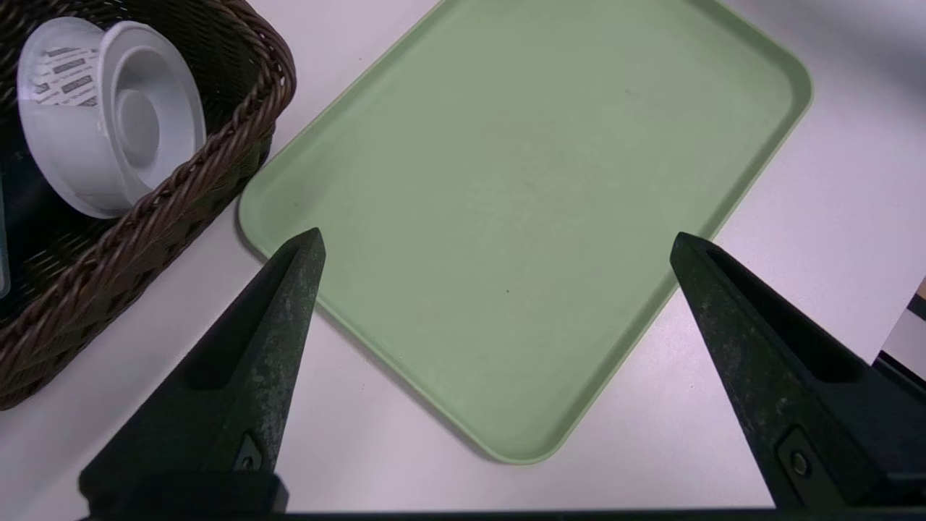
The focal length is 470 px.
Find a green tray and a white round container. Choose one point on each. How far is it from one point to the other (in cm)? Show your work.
Green tray: pixel (521, 181), depth ≈ 34.0 cm
White round container: pixel (108, 124), depth ≈ 22.2 cm
Gap in the image plane ≈ 21.3 cm
Depth gap = 34.0 - 22.2 = 11.8 cm
Total distance = sqrt(gap in the image plane^2 + depth gap^2) = sqrt(21.3^2 + 11.8^2) = 24.4 cm
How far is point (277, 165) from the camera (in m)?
0.328
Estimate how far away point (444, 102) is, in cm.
35.2
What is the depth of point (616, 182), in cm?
34.3
